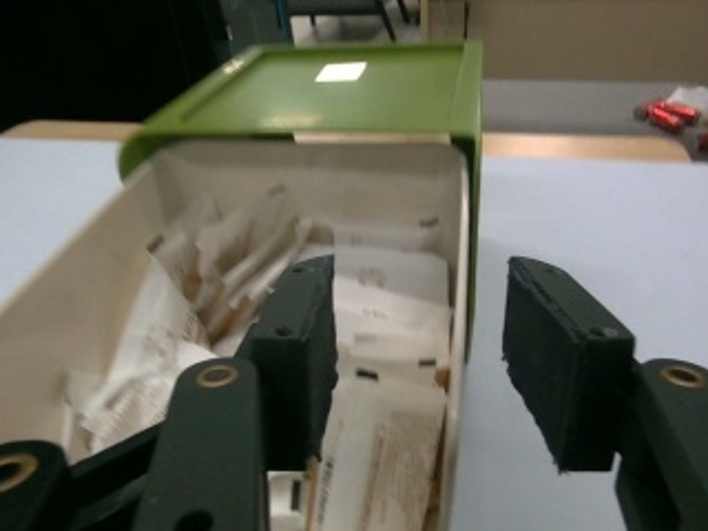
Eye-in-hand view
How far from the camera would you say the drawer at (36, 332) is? roughly 0.156 m
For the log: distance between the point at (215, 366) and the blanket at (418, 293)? I can't find the blanket in this picture.
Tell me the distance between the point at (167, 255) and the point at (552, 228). roughly 0.255 m
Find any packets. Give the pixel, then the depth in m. (390, 321), 0.185 m
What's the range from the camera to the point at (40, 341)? roughly 0.157 m
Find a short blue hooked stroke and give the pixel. This photo doesn't show any short blue hooked stroke.
